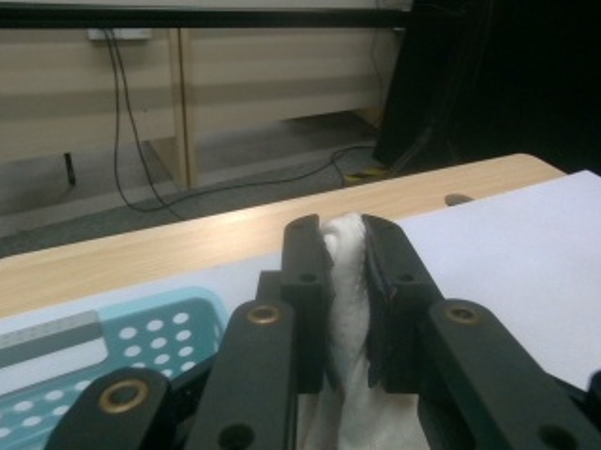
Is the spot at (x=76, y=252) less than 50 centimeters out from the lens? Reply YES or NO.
YES
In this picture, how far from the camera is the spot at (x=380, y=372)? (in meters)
Roughly 0.081 meters
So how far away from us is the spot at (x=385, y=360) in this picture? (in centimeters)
Roughly 7.9 centimeters
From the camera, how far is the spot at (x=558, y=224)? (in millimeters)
Roughly 504 millimeters
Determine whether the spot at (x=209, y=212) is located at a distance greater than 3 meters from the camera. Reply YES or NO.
NO
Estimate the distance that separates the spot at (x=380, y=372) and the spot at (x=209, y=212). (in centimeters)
Roughly 146.4 centimeters
